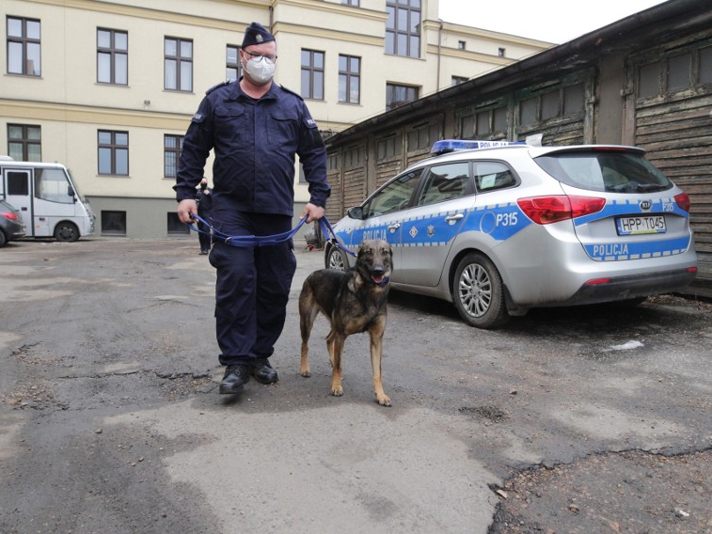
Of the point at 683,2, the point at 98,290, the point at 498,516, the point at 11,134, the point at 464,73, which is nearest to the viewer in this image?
the point at 498,516

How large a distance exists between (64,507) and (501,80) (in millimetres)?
9146

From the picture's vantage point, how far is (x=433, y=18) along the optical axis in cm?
3115

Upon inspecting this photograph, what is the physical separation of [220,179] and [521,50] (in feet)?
117

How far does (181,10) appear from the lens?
2588 cm

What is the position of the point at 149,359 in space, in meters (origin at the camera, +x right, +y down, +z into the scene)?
(-1.52, 0.68, 4.22)

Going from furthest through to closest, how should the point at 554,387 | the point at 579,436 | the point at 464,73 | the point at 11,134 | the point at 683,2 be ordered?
the point at 464,73
the point at 11,134
the point at 683,2
the point at 554,387
the point at 579,436

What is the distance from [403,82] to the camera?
1183 inches

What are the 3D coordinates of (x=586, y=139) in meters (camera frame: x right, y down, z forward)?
(3.32, -1.83, 8.08)

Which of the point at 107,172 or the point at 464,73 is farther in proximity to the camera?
the point at 464,73

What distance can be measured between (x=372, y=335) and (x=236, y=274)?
888 millimetres

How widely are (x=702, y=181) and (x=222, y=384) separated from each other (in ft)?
19.6

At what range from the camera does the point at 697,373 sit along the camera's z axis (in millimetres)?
3895

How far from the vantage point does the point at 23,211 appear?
19.0 metres

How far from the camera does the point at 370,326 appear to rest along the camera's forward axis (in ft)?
11.1

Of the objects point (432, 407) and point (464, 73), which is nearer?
point (432, 407)

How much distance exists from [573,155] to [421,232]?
172 centimetres

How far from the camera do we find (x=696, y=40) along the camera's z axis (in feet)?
21.5

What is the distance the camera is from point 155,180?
2569cm

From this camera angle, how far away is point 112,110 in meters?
25.2

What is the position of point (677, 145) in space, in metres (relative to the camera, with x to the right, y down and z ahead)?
(3.86, -1.46, 6.70)

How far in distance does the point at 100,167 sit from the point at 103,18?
6.39 metres

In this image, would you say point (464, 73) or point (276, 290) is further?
point (464, 73)
